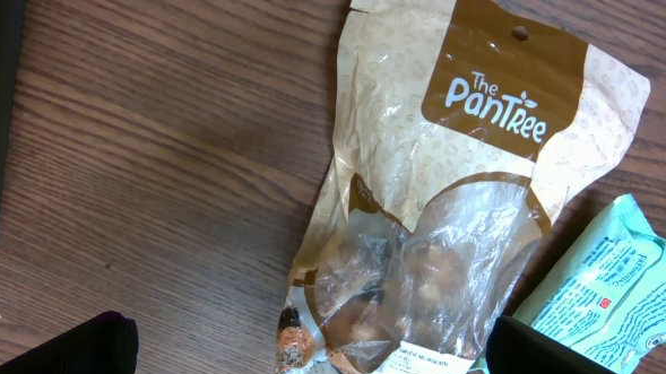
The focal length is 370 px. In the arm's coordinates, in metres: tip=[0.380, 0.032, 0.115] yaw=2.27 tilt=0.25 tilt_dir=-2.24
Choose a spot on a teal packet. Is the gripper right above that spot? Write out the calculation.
Teal packet: at (605, 281)
Going straight down, the gripper lands at: (314, 220)
Gap right in the picture ≈ 0.149 m
Gap up in the picture ≈ -0.023 m
Picture right, in the arm's axes = (cos(yaw), sin(yaw)) = (cos(2.27), sin(2.27)) = (-0.644, 0.765)
Picture up, in the arm's axes = (-sin(yaw), cos(yaw)) = (-0.765, -0.644)
Move = gap right × picture right + gap up × picture up = 0.149 × (-0.644, 0.765) + (-0.023) × (-0.765, -0.644) = (-0.078, 0.129) m
Target = tip + move = (0.380, 0.032) + (-0.078, 0.129) = (0.302, 0.161) m
Distance to move = √((-0.078)² + 0.129²) = 0.151 m
Lined up (within 0.02 m)? 0.151 ≥ 0.02, so no
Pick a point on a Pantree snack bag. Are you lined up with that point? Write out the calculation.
Pantree snack bag: at (452, 215)
Going straight down, the gripper lands at: (314, 220)
Gap right in the picture ≈ 0.066 m
Gap up in the picture ≈ 0.012 m
Picture right, in the arm's axes = (cos(yaw), sin(yaw)) = (cos(2.27), sin(2.27)) = (-0.644, 0.765)
Picture up, in the arm's axes = (-sin(yaw), cos(yaw)) = (-0.765, -0.644)
Move = gap right × picture right + gap up × picture up = 0.066 × (-0.644, 0.765) + 0.012 × (-0.765, -0.644) = (-0.052, 0.043) m
Target = tip + move = (0.380, 0.032) + (-0.052, 0.043) = (0.328, 0.075) m
Distance to move = √((-0.052)² + 0.043²) = 0.067 m
Lined up (within 0.02 m)? 0.067 ≥ 0.02, so no
